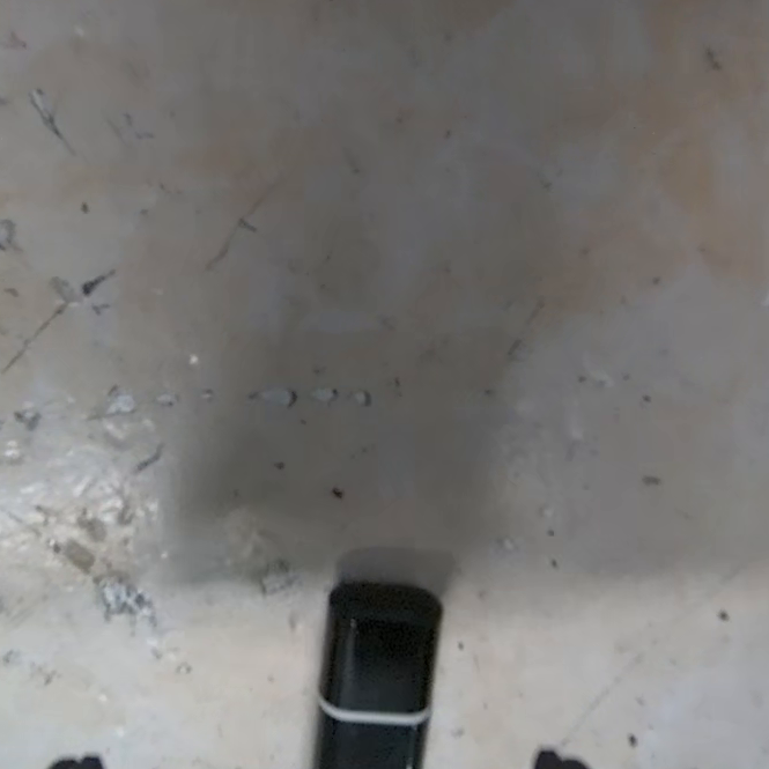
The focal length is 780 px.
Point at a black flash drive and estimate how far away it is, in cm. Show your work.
Position in the image: (378, 664)
Endpoints: (317, 743), (421, 755)
Span in the image = √((421 − 317)² + (755 − 743)²) = 105 px
Physical span ≈ 1.6 cm
Depth = focal length × physical span ÷ span in the image = 780 × 1.6 ÷ 105 = 11.9 cm
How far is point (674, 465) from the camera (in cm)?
11.4
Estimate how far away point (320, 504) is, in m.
0.116
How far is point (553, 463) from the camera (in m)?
0.114
